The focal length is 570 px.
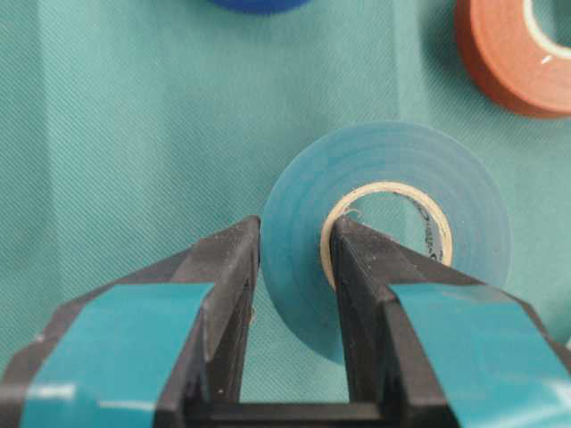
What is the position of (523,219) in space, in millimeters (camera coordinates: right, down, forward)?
(93, 4, 214)

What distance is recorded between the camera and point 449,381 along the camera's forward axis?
0.231 feet

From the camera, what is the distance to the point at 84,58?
0.209 meters

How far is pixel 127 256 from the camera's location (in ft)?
0.686

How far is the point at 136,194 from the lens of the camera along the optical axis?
21.0 cm

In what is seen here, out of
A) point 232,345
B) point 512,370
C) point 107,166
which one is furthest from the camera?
point 107,166

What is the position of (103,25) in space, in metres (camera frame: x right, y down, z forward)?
(-0.064, -0.068, 0.210)

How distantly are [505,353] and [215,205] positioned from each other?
0.483 ft

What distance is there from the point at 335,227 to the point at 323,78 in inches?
3.26

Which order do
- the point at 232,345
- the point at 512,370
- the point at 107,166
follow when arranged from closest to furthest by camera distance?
the point at 512,370, the point at 232,345, the point at 107,166

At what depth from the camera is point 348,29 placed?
0.697 feet

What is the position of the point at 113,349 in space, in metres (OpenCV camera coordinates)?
(-0.022, 0.019, 0.078)

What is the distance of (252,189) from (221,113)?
30mm

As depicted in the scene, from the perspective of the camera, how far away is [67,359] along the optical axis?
0.075m

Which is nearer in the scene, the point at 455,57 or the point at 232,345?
the point at 232,345

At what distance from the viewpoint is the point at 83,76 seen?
0.209 meters

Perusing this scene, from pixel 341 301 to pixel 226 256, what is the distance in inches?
1.28

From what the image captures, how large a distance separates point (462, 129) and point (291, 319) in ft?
0.348

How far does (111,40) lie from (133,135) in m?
0.036

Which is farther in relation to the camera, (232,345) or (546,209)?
(546,209)

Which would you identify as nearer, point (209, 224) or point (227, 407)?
point (227, 407)

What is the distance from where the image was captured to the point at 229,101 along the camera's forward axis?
0.693 ft

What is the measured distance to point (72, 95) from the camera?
209 mm
